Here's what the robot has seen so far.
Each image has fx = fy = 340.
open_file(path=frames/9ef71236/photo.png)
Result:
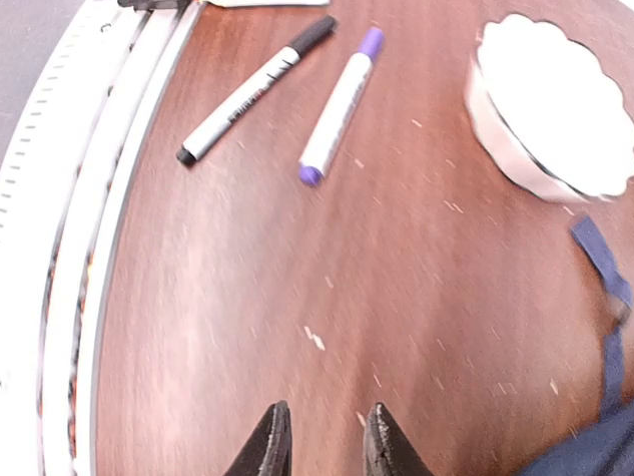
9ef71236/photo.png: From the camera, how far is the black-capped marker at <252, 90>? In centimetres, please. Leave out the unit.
19.3
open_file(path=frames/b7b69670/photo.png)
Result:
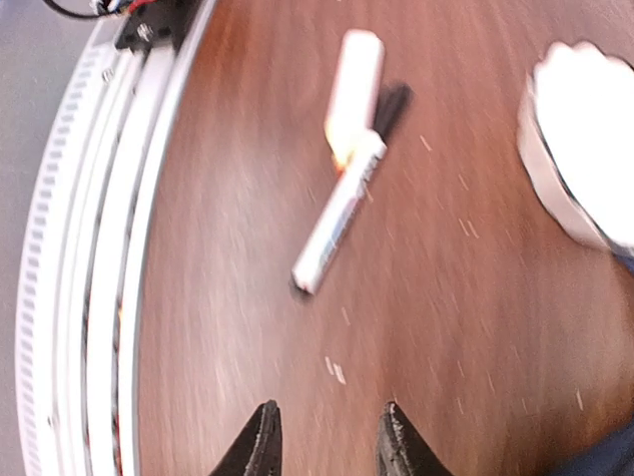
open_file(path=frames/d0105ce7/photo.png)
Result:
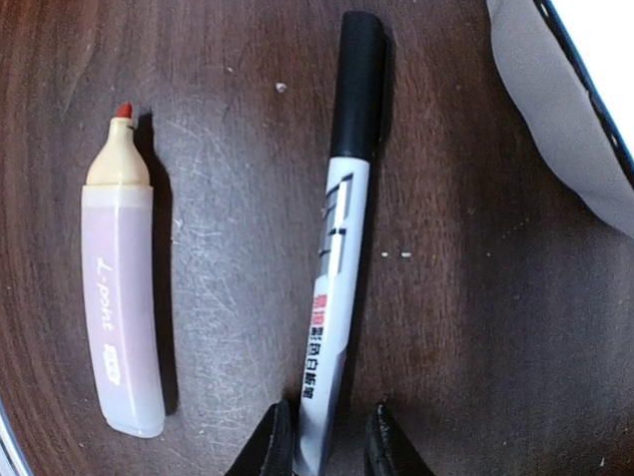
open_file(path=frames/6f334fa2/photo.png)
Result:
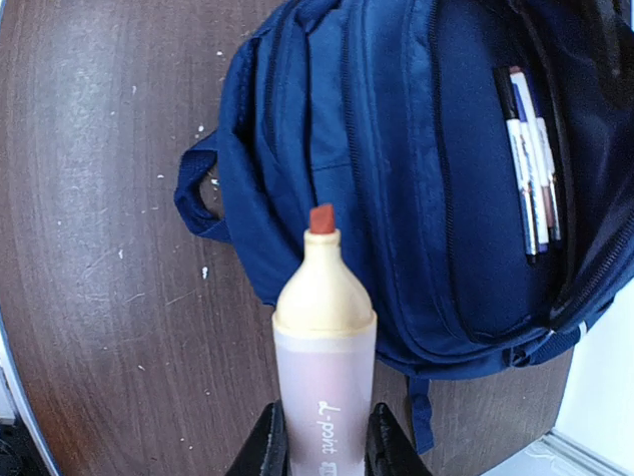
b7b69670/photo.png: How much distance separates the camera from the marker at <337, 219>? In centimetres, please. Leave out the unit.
18.4
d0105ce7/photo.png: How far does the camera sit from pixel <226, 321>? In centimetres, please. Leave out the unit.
9.5
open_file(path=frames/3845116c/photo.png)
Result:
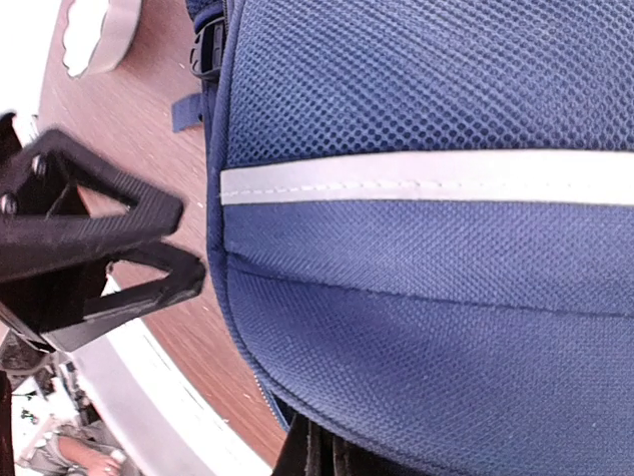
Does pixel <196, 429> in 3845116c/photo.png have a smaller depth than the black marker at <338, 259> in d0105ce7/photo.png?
No
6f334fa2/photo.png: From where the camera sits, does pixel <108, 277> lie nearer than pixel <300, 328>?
No
